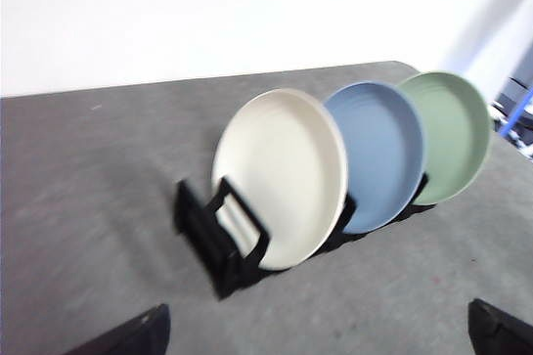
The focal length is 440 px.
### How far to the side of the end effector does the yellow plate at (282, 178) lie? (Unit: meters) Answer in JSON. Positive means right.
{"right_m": -0.046}

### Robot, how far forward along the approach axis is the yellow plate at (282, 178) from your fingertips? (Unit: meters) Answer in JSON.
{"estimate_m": 0.411}

